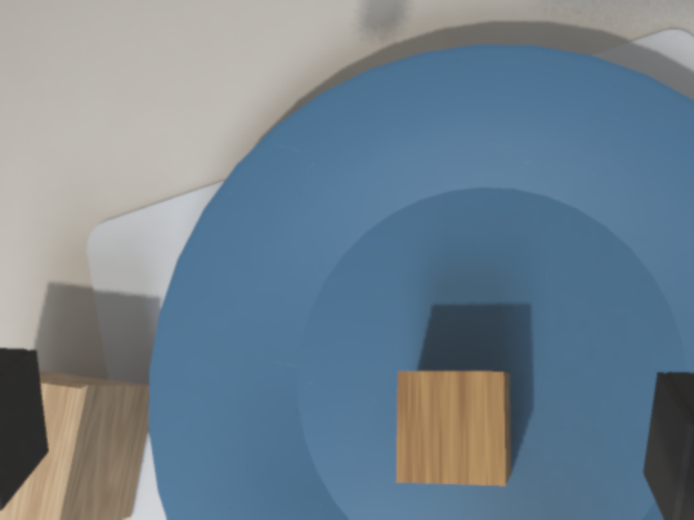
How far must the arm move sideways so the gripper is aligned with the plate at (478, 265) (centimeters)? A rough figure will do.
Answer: right: 3
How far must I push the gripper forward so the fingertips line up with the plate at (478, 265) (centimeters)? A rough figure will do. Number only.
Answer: 15
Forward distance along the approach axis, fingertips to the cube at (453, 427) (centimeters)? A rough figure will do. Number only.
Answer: 10
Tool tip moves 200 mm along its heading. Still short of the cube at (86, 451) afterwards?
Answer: no
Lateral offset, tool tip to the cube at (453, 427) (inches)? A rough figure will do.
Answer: right: 1
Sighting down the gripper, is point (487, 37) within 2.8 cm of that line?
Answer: no
